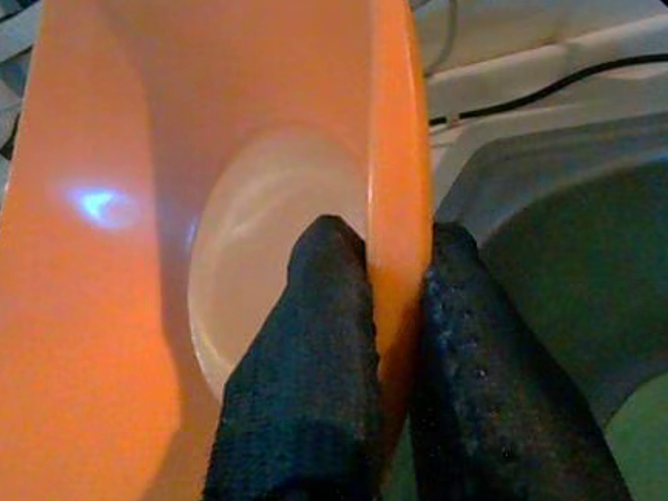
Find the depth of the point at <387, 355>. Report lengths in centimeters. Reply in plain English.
The depth of the point at <387, 355> is 7.6 cm.

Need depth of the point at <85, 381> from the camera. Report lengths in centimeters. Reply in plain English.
The point at <85, 381> sits 21.6 cm from the camera.

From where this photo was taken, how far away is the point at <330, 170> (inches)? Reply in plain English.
The camera is separated from the point at <330, 170> by 6.8 in.

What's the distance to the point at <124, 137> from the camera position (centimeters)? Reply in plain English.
The camera sees the point at <124, 137> at a depth of 23.1 cm.

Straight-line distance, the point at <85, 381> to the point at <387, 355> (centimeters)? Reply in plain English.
Measured point to point, the point at <85, 381> and the point at <387, 355> are 17.0 cm apart.

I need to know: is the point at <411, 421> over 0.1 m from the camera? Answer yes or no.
no

